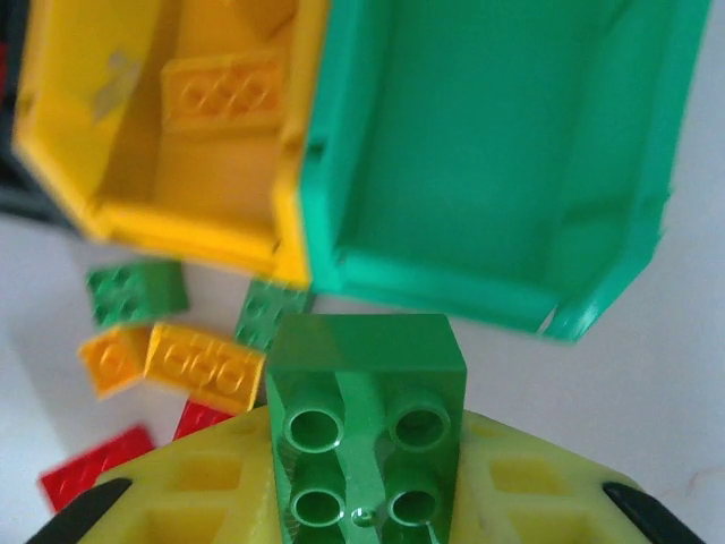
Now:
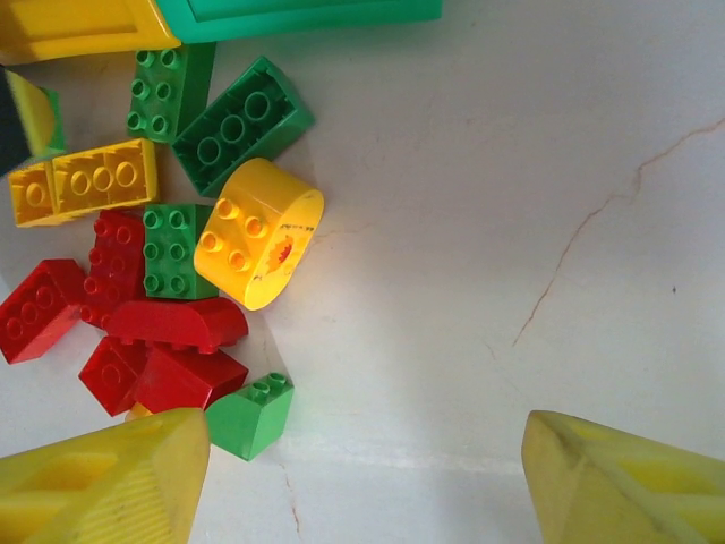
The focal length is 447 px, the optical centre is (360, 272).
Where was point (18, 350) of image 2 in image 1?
hidden
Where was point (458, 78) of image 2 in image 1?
[557, 364]
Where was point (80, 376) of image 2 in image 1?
out of view
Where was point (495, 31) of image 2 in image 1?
[597, 335]
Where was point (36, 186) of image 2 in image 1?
[118, 360]
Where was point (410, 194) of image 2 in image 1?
hidden
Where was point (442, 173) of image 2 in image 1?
hidden
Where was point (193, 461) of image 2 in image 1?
on the gripper
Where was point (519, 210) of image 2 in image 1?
hidden
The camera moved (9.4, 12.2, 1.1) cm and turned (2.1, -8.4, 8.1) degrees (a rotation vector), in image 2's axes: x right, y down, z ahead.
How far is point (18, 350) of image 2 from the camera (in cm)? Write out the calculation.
Match in image 1: hidden, so can't triangulate
Depth ≈ 25.8 cm
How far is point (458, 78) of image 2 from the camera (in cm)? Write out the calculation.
Match in image 1: (557, 364)
Lens distortion: small
With the camera's turn undone = (557, 364) rotated by (-2.1, 8.4, -8.1) degrees = (657, 353)
Disparity in y = 353 - 78 = 275 px
Pixels from centre = 353 - 272 = 81 px
Depth = (focal length × move down - pixels from centre × move ahead) / disparity = (447 × 12.2 - 81 × 1.1) / 275 = (5453.4 - 89.1) / 275 = 5364.3 / 275 = 19.5 cm
